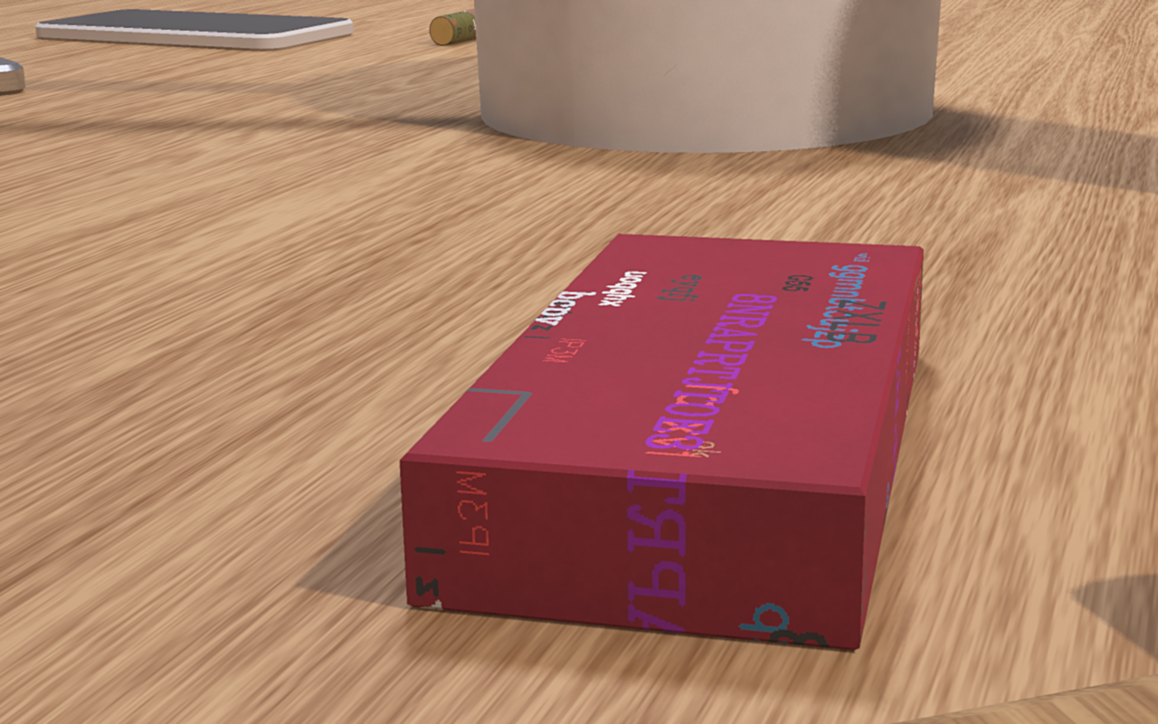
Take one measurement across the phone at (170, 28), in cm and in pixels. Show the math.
Actual span ≈ 16.1 cm
Endpoints: (37, 23), (346, 36)
Span in the image = sqrt((346 - 37)^2 + (36 - 23)^2) = 309 px
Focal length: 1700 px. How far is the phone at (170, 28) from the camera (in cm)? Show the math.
Depth = focal length * actual span / span in the image = 1700 * 16.1 / 309 = 88.6 cm
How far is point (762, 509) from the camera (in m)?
0.217
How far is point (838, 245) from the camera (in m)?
0.333
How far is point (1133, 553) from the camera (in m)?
0.248
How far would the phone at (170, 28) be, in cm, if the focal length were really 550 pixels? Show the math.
Depth = focal length * actual span / span in the image = 550 * 16.1 / 309 = 28.7 cm
